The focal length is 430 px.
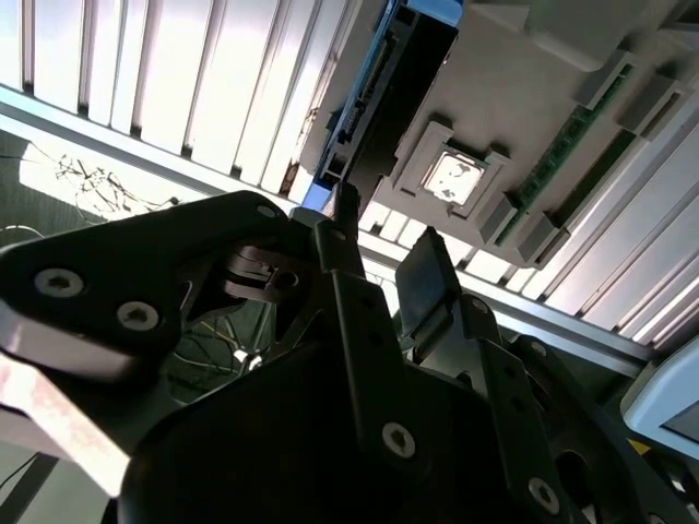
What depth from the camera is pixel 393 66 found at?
0.467 ft

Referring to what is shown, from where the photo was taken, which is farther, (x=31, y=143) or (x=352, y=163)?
(x=31, y=143)

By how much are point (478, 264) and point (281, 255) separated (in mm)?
285

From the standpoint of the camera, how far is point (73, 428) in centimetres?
6.4

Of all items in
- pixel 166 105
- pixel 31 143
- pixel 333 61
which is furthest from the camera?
pixel 31 143

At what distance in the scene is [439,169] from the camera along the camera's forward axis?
0.992 feet

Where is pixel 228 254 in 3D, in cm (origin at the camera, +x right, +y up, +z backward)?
(-2.8, 0.1, -10.2)

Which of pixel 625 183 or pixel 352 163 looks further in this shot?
pixel 625 183

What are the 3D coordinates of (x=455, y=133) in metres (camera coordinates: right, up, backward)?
(0.074, 0.087, -0.297)

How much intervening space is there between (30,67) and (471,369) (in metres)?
0.366

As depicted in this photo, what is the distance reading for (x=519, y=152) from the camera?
30.2cm

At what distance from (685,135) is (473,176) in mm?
149

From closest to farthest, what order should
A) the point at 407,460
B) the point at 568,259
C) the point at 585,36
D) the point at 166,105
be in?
the point at 407,460 → the point at 585,36 → the point at 166,105 → the point at 568,259

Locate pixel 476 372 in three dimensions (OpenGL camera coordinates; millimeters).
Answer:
(28, -25, -94)

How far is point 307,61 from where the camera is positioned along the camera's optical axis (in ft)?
0.954

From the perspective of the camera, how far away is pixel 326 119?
0.990 feet

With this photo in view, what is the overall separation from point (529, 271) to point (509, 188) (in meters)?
0.085

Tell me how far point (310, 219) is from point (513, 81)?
216 mm

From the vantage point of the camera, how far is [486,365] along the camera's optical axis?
9.3cm

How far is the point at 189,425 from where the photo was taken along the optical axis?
6.2 centimetres

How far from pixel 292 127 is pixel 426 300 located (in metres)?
0.225

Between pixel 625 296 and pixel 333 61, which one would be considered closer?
pixel 333 61

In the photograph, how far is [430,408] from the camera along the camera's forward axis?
0.266 ft
